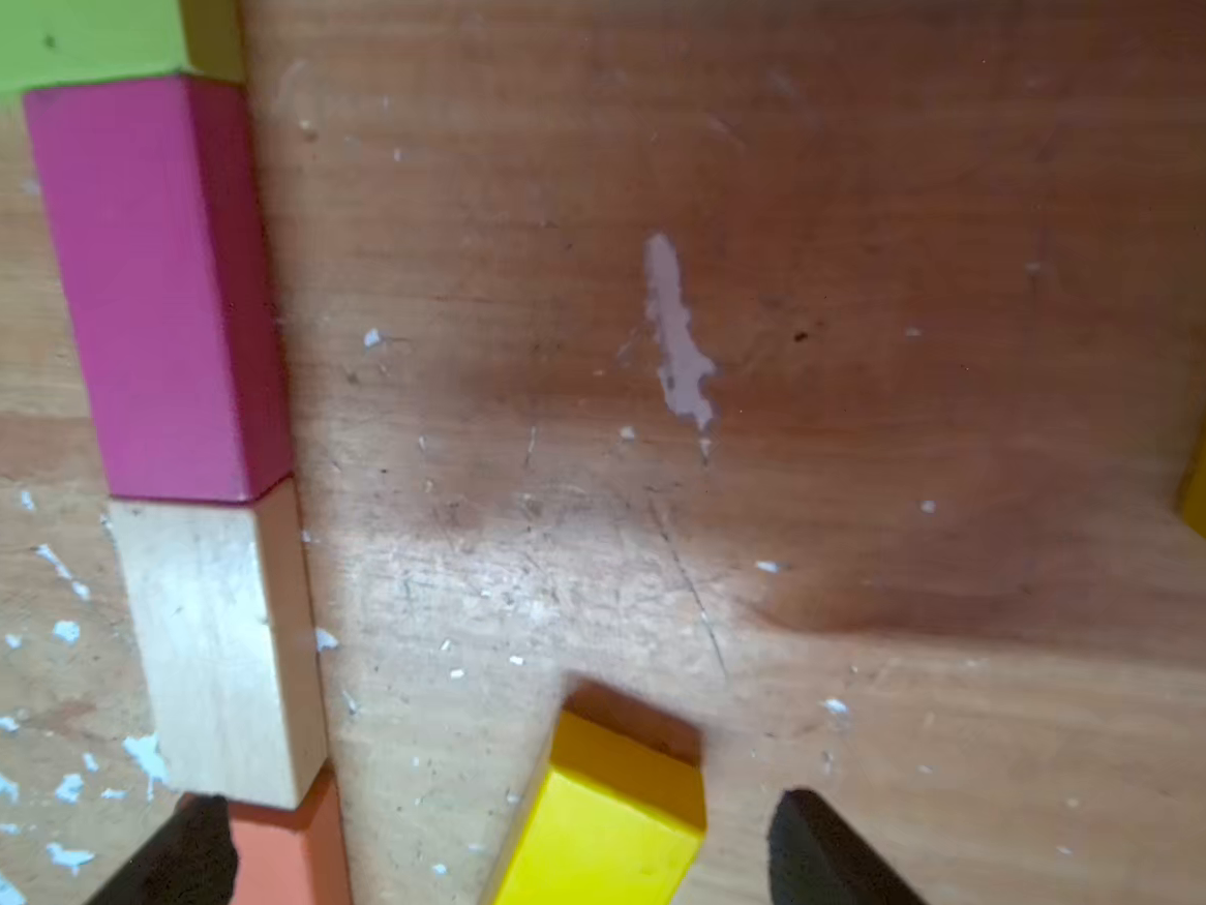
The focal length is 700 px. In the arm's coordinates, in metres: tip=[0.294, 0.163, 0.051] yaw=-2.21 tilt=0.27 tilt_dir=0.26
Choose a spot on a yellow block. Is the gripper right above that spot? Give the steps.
Yellow block: at (612, 823)
Going straight down, the gripper lands at: (555, 660)
Error right in the image ≈ 0.013 m
Error up in the image ≈ -0.019 m
Image right, in the arm's axes = (cos(yaw), sin(yaw)) = (cos(-2.21), sin(-2.21)) = (-0.597, -0.803)
Image up, in the arm's axes = (-sin(yaw), cos(yaw)) = (0.803, -0.597)
Move = error right * image right + error up * image up = 0.013 * (-0.597, -0.803) + (-0.019) * (0.803, -0.597) = (-0.023, 0.001) m
New position = tip + move = (0.294, 0.163) + (-0.023, 0.001) = (0.271, 0.164) m
Distance to move = sqrt((-0.023)^2 + 0.001^2) = 0.023 m
Lined up (within 0.02 m)? 0.023 >= 0.02, so no
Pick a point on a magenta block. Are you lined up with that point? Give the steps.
Magenta block: at (144, 147)
Going straight down, the gripper lands at: (555, 660)
Error right in the image ≈ -0.061 m
Error up in the image ≈ 0.084 m
Image right, in the arm's axes = (cos(yaw), sin(yaw)) = (cos(-2.21), sin(-2.21)) = (-0.597, -0.803)
Image up, in the arm's axes = (-sin(yaw), cos(yaw)) = (0.803, -0.597)
Move = error right * image right + error up * image up = -0.061 * (-0.597, -0.803) + 0.084 * (0.803, -0.597) = (0.104, -0.001) m
New position = tip + move = (0.294, 0.163) + (0.104, -0.001) = (0.398, 0.162) m
Distance to move = sqrt(0.104^2 + (-0.001)^2) = 0.104 m
Lined up (within 0.02 m)? 0.104 >= 0.02, so no
